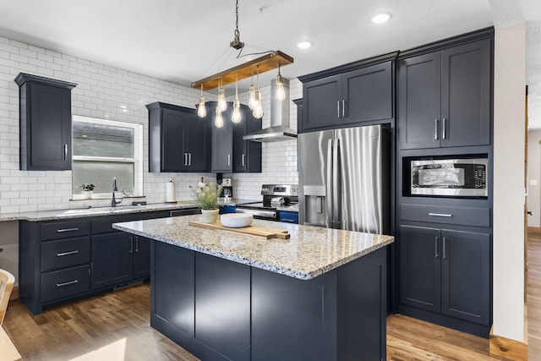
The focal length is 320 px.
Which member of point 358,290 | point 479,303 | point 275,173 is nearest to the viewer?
point 358,290

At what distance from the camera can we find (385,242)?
6.57 ft

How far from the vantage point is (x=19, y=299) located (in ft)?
11.4

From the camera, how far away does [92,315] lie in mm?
3127

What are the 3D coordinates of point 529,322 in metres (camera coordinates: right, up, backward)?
(2.43, -1.33, -3.02)

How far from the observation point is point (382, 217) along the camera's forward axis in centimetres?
306

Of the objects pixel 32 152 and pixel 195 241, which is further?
pixel 32 152

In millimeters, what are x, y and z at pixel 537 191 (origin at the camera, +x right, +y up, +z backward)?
(6347, -262, -7672)

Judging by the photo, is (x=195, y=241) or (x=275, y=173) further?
(x=275, y=173)

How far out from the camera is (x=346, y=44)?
3490 millimetres

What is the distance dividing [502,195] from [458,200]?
0.43 meters

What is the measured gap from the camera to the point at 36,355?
7.93ft

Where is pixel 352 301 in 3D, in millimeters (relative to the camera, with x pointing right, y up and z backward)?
(448, -657, -1753)

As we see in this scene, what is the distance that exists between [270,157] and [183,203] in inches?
58.9

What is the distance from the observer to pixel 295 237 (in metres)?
2.20

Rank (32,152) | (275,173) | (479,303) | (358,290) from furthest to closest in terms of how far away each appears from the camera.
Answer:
(275,173)
(32,152)
(479,303)
(358,290)

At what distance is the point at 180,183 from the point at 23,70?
2406mm

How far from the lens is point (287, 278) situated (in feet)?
5.84

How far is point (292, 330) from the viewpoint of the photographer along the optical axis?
176 centimetres

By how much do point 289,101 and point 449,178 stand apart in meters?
2.52

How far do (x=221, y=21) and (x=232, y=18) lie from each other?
135 millimetres

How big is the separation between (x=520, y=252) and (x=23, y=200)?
15.6 ft
